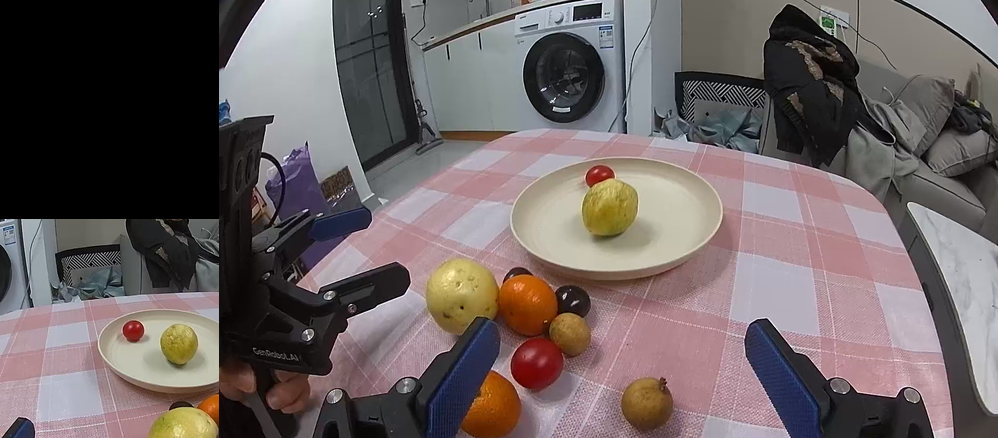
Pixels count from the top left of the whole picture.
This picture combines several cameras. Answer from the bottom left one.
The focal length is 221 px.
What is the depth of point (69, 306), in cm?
53.4
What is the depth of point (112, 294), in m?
1.765
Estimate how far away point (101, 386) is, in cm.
29.0
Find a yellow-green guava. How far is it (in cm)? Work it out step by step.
Pixel: (179, 344)
Opposite edges: (169, 326), (189, 360)
Size in the image = √((189 − 169)² + (360 − 326)²) = 39 px
Actual size ≈ 5.6 cm
Depth = focal length × actual size / size in the image = 221 × 5.6 / 39 = 31.7 cm
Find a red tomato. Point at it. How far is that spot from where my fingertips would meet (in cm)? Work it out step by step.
Where the fingertips would meet: pixel (125, 414), depth ≈ 13.1 cm
Red tomato: pixel (132, 330), depth ≈ 36.1 cm
Ahead = object depth − fingertip depth = 36.1 − 13.1 = 23.0 cm
Right of the fingertips ≈ 1.1 cm
Down from the fingertips ≈ -7.8 cm
Straight-line distance = √(ahead² + right² + down²) = √(23.0² + 1.1² + (-7.8)²) = 24.3 cm
